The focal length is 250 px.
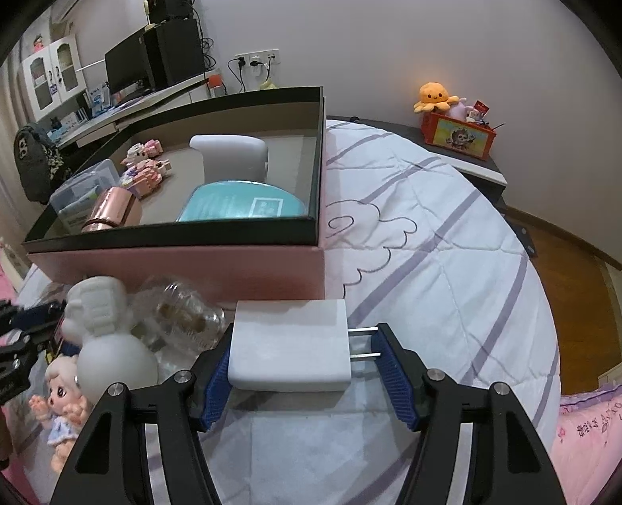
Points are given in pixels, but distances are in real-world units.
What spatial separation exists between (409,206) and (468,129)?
100.6 cm

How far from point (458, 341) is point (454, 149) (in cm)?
109.9

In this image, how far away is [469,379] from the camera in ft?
0.298

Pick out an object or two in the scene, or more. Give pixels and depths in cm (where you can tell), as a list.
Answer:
- orange plush (435,98): 78.4 cm
- white charger plug (288,344): 9.3 cm
- pink box (172,269): 10.3 cm
- small doll (61,408)
- clear bottle (180,316)
- desk (127,108): 71.8 cm

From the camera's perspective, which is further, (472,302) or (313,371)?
(472,302)

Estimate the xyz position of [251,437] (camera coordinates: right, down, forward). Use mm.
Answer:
(-26, 81, 83)

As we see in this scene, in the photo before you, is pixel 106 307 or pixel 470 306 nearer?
pixel 106 307

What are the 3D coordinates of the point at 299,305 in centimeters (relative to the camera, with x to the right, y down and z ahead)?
(-0.5, 2.3, 10.5)

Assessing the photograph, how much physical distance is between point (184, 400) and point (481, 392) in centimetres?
10.1

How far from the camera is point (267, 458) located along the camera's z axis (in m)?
0.076

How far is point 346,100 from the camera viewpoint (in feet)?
3.480

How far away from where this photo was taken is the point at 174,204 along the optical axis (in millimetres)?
188

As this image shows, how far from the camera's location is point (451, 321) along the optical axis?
0.113 m

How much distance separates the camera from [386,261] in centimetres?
14.1

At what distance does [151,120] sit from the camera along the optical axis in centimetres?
25.0

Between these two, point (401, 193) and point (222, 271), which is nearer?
point (222, 271)

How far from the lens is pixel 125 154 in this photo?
0.821 feet

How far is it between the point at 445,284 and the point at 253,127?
0.263 m
